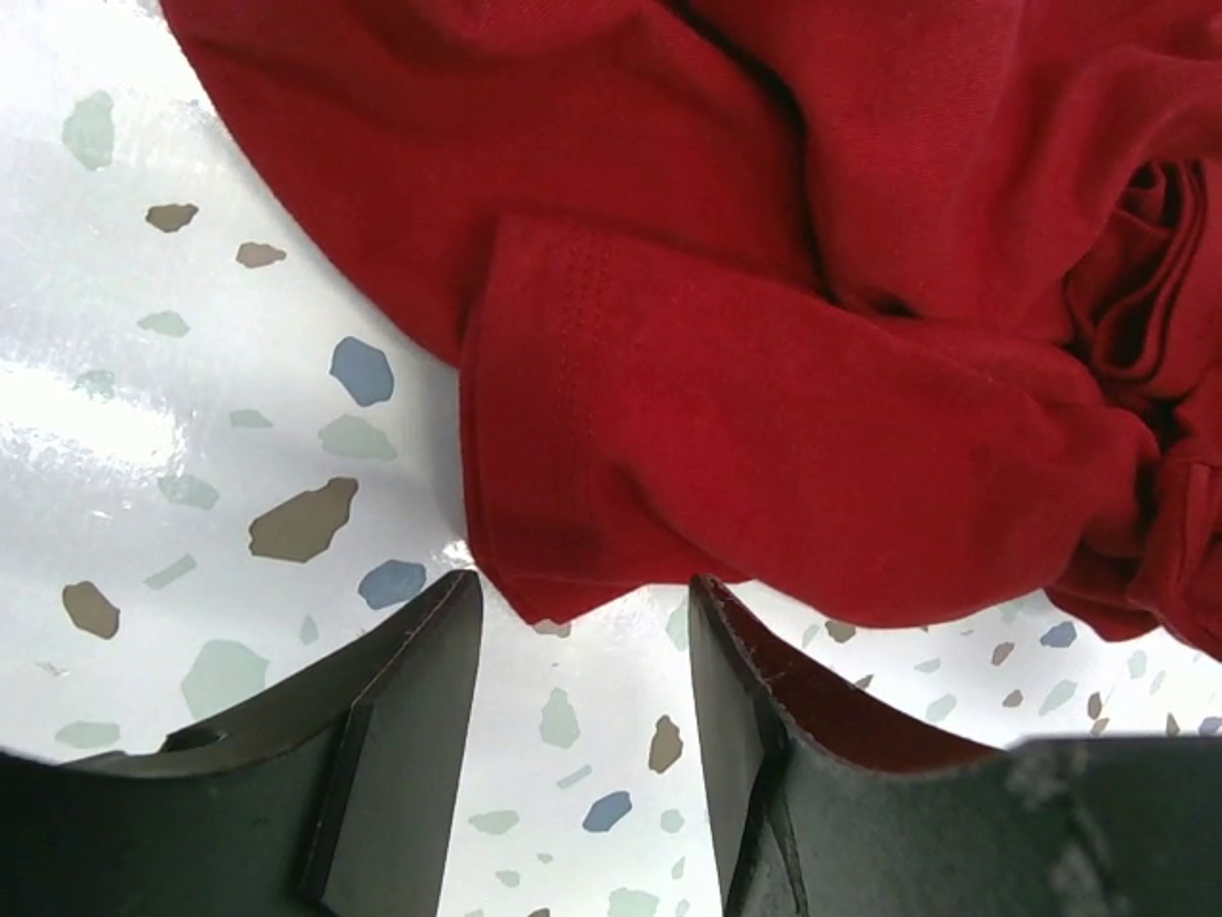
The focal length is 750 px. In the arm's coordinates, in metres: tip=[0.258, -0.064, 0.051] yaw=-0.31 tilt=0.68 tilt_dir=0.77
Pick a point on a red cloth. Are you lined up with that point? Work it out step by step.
Red cloth: at (753, 344)
Going straight down, the gripper lands at: (548, 547)
Error right in the image ≈ 0.043 m
Error up in the image ≈ 0.045 m
Image right, in the arm's axes = (cos(yaw), sin(yaw)) = (cos(-0.31), sin(-0.31)) = (0.952, -0.305)
Image up, in the arm's axes = (-sin(yaw), cos(yaw)) = (0.305, 0.952)
Move = error right × image right + error up × image up = 0.043 × (0.952, -0.305) + 0.045 × (0.305, 0.952) = (0.055, 0.030) m
Goal = tip + move = (0.258, -0.064) + (0.055, 0.030) = (0.313, -0.034) m
Length of the move = √(0.055² + 0.030²) = 0.063 m
Lined up (within 0.02 m)? 0.063 ≥ 0.02, so no
